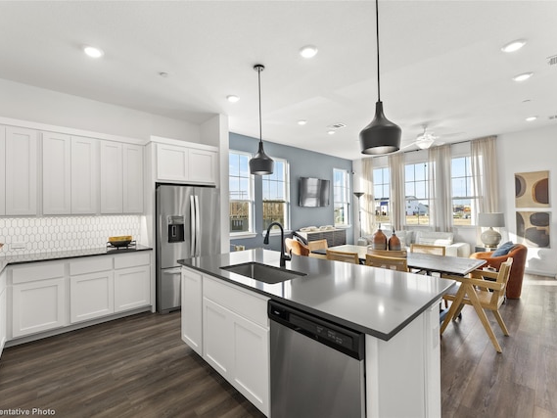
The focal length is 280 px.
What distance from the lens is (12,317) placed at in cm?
272

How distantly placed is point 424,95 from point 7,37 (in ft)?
15.1

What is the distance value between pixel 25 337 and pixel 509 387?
4.44 meters

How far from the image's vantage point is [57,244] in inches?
135

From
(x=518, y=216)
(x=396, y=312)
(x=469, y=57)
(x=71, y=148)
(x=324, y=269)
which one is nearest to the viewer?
(x=396, y=312)

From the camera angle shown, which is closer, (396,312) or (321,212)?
(396,312)

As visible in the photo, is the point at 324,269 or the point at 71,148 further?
the point at 71,148

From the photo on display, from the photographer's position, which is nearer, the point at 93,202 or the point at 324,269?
the point at 324,269

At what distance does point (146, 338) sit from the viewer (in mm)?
2969

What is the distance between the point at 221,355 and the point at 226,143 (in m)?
3.27

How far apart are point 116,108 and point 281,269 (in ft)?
11.6

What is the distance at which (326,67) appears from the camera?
116 inches

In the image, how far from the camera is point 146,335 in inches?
120

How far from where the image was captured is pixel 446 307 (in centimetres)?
355

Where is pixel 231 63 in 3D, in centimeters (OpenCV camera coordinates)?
(-49, -152, 286)

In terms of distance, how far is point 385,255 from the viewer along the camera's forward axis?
320cm

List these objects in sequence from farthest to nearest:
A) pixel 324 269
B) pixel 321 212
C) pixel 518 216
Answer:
pixel 321 212 > pixel 518 216 > pixel 324 269

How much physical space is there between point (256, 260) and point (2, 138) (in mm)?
3013

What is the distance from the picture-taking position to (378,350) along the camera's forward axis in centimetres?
116

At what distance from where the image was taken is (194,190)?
396cm

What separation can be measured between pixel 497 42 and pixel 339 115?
7.51 feet

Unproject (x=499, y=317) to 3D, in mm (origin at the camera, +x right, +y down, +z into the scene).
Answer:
(2317, 1136, 2874)

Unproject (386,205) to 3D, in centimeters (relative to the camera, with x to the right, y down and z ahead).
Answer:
(314, -12, 801)
